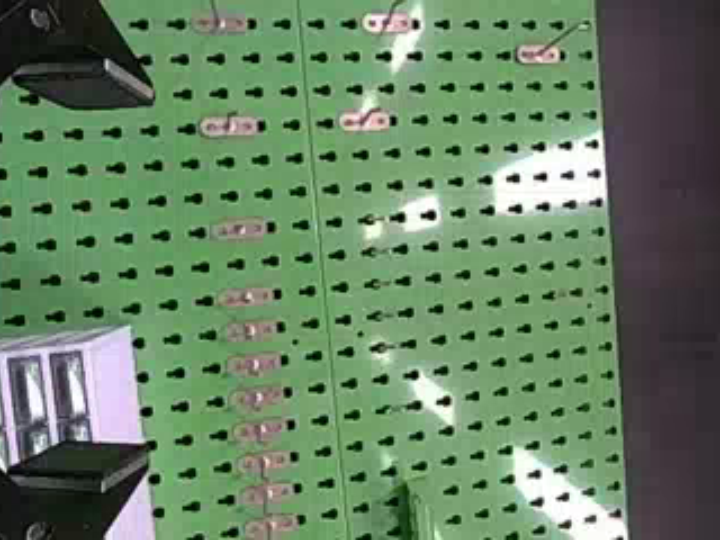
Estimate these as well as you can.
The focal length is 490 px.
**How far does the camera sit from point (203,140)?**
Maybe 0.711 metres.

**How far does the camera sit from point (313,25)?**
Maybe 0.757 metres.

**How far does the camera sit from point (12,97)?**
Maybe 0.673 metres.

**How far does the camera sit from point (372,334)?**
Maybe 0.755 metres.

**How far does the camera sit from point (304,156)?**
Maybe 0.733 metres.

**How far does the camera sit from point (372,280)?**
Maybe 0.754 metres.

